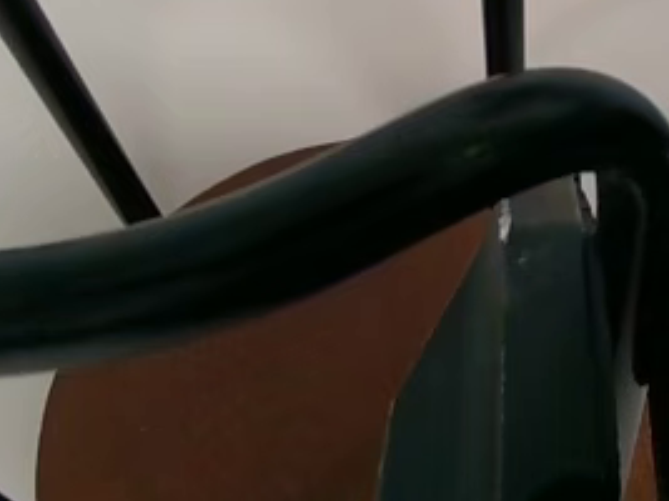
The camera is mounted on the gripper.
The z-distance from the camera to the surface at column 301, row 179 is 5.7 centimeters.
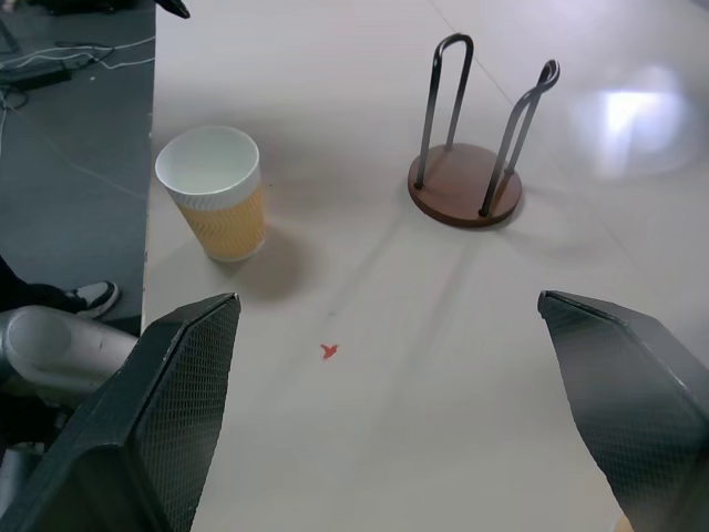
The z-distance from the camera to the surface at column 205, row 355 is 8.1 centimeters.
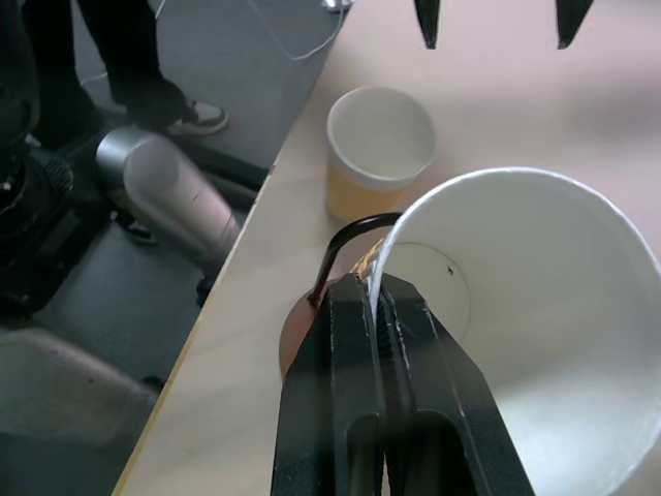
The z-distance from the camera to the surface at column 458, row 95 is 39.2 centimeters.
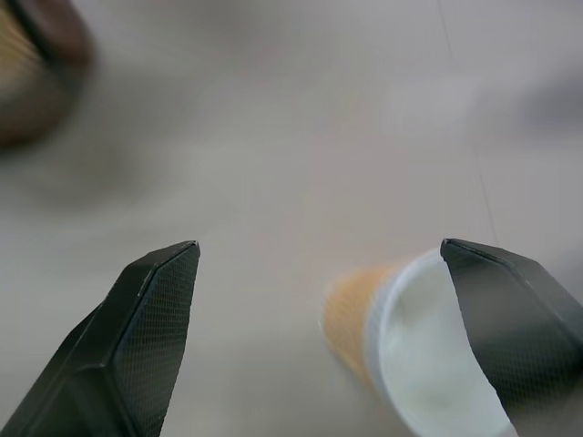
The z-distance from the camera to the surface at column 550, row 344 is 6.2 centimeters.
